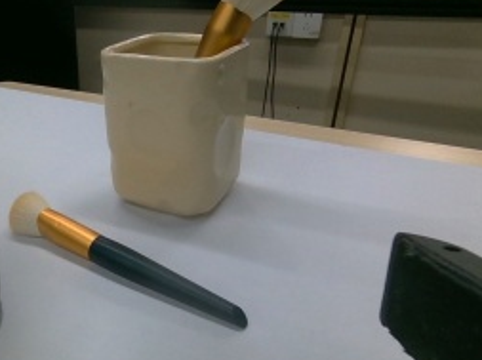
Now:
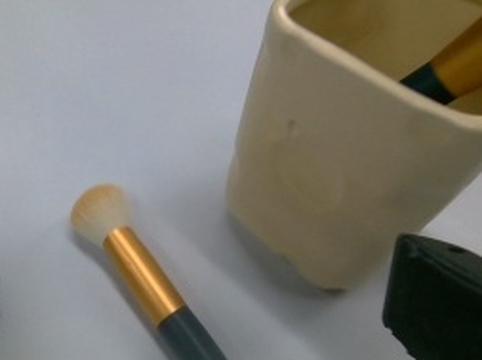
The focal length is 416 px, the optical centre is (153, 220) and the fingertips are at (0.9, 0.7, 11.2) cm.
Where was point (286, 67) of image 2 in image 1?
[116, 73]
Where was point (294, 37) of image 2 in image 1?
[114, 56]
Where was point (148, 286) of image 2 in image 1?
[72, 232]
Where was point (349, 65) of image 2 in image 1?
[143, 57]
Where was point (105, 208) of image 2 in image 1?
[32, 202]
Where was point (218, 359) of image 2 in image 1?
[135, 255]
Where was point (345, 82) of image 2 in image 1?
[145, 66]
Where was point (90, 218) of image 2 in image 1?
[23, 214]
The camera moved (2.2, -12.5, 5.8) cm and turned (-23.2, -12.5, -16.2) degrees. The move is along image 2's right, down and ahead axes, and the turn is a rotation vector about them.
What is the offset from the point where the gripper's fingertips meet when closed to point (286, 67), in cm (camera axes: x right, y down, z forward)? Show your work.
In image 1: (116, 73)
Lens distortion: small
With the camera's turn undone = (116, 73) rotated by (23.2, 12.5, 16.2) degrees = (295, -158)
Disparity in y = -158 - 67 = -225 px
Pixels from centre = -158 - 220 = -378 px
Depth = (focal length * move down - pixels from centre * move ahead) / disparity = (416 * (-12.5) - (-378) * 5.8) / (-225) = (-5200 - (-2192.4)) / (-225) = -3007.6 / (-225) = 13.4 cm
Right of the camera = (x - centre x) * depth / focal length = (286 - 153) * 13.4 / 416 = 4.3 cm
Down from the camera = (y - centre y) * depth / focal length = (67 - 220) * 13.4 / 416 = -4.9 cm
Offset = (right, down, depth) - fingertips = (4.3, -4.9, 13.4) - (0.9, 0.7, 11.2) = (3.4, -5.6, 2.2) cm
Would the fingertips close on that exact spot? no
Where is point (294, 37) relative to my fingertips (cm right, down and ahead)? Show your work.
In image 1: (114, 56)
Lens distortion: small
With the camera's turn undone = (114, 56) rotated by (23.2, 12.5, 16.2) degrees = (300, -188)
Disparity in y = -188 - 37 = -225 px
Pixels from centre = -188 - 220 = -408 px
Depth = (focal length * move down - pixels from centre * move ahead) / disparity = (416 * (-12.5) - (-408) * 5.8) / (-225) = (-5200 - (-2366.4)) / (-225) = -2833.6 / (-225) = 12.6 cm
Right of the camera = (x - centre x) * depth / focal length = (294 - 153) * 12.6 / 416 = 4.3 cm
Down from the camera = (y - centre y) * depth / focal length = (37 - 220) * 12.6 / 416 = -5.5 cm
Offset = (right, down, depth) - fingertips = (4.3, -5.5, 12.6) - (0.9, 0.7, 11.2) = (3.4, -6.2, 1.4) cm
Would the fingertips close on that exact spot? no
